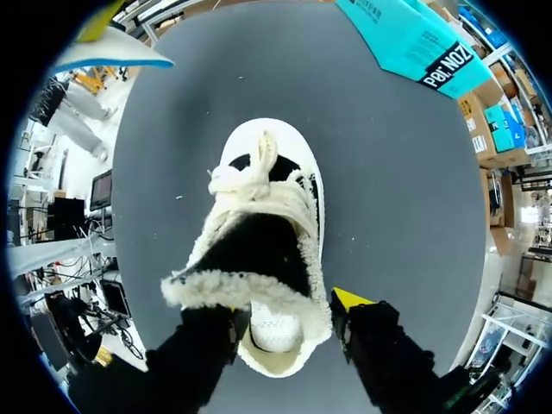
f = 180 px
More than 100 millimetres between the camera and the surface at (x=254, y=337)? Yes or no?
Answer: Yes.
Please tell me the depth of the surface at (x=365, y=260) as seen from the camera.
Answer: Approx. 191 millimetres.
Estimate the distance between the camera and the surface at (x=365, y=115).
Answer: Approx. 191 millimetres.
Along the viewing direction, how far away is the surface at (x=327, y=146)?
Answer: Approx. 189 millimetres.
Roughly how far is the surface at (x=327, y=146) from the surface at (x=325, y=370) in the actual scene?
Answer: Approx. 299 millimetres.
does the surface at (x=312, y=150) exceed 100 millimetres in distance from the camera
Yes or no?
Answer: Yes.
